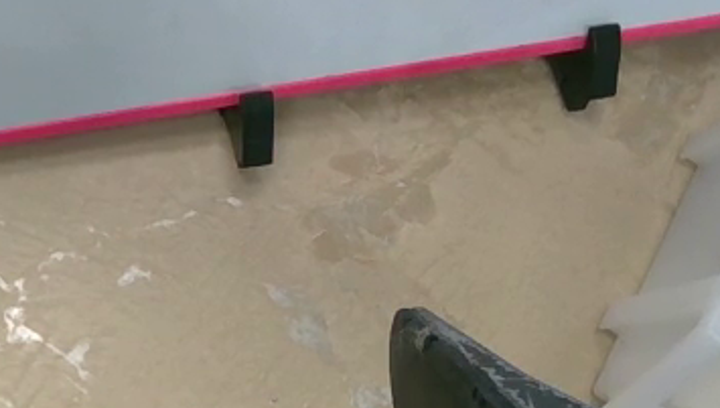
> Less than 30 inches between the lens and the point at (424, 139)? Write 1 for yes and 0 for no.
1
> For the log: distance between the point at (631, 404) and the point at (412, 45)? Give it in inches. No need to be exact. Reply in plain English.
It's about 6 inches.
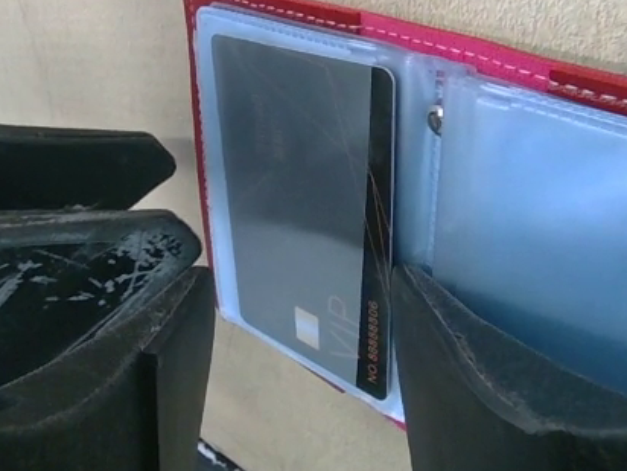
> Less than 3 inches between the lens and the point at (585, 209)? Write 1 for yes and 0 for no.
0
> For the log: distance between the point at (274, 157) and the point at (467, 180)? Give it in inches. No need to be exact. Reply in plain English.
It's about 2 inches.
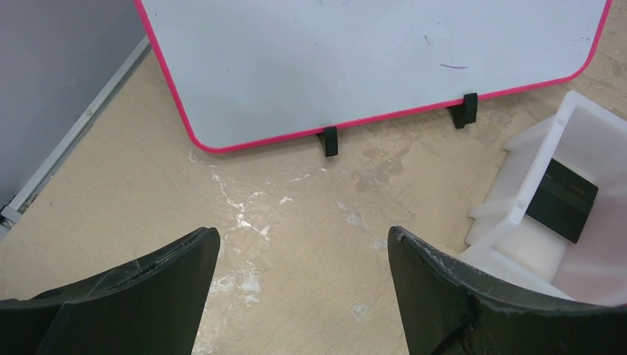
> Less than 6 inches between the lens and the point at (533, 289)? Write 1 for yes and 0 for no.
0
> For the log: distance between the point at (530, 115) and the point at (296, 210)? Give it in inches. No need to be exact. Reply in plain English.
It's about 12 inches.
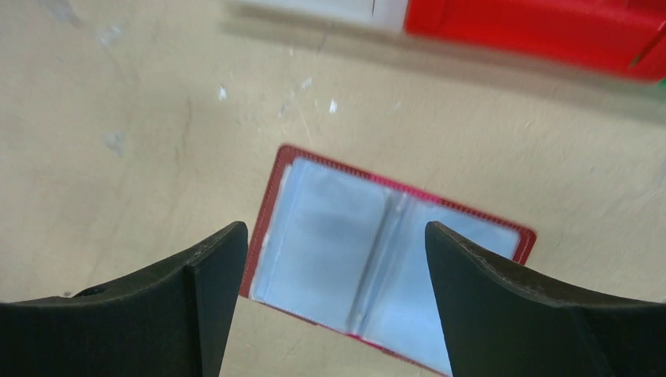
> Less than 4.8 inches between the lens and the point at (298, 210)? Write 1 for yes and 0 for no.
0
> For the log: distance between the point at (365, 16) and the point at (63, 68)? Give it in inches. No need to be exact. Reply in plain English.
It's about 8 inches.
